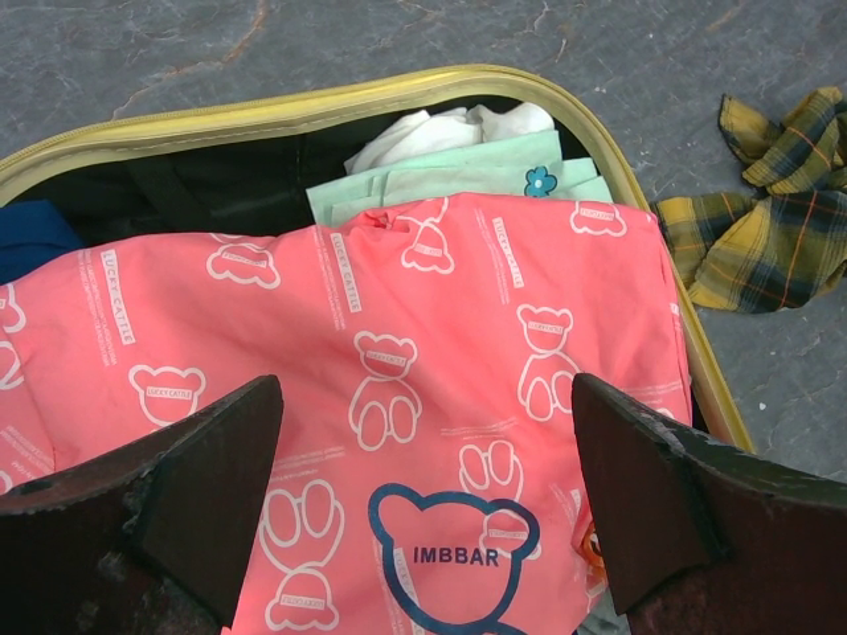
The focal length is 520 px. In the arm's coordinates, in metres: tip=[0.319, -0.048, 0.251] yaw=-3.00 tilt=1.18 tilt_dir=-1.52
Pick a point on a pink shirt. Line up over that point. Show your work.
Pink shirt: pixel (437, 332)
Where the gripper would land: (372, 422)
Offset right in the picture ≈ 0.033 m
Offset up in the picture ≈ 0.048 m
Picture right, in the arm's axes = (cos(yaw), sin(yaw)) = (cos(-3.00), sin(-3.00)) = (-0.990, -0.141)
Picture up, in the arm's axes = (-sin(yaw), cos(yaw)) = (0.141, -0.990)
Move = offset right * picture right + offset up * picture up = 0.033 * (-0.990, -0.141) + 0.048 * (0.141, -0.990) = (-0.026, -0.052) m
Target = tip + move = (0.319, -0.048) + (-0.026, -0.052) = (0.293, -0.100) m
Length of the move = sqrt((-0.026)^2 + (-0.052)^2) = 0.058 m
Already lined up (within 0.02 m)? 0.058 >= 0.02, so no
